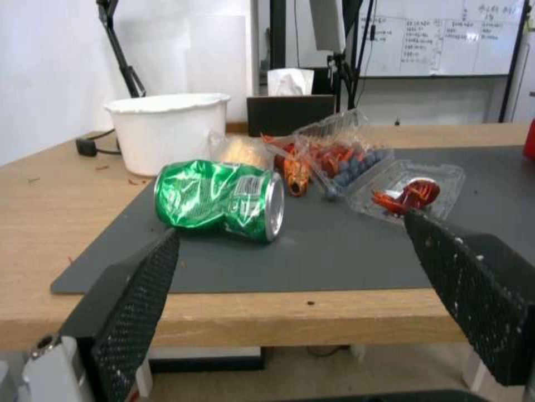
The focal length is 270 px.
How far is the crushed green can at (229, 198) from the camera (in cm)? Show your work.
Real size ≈ 14.6 cm
Edge pixels: (154, 186), (283, 208)
Apparent size = √((283 − 154)² + (208 − 186)²) = 131 px
Distance from the camera = focal length × real size ÷ apparent size = 270 × 14.6 ÷ 131 = 30.1 cm
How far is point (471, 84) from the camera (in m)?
2.65
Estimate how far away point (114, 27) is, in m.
0.75
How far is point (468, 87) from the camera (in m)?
2.66
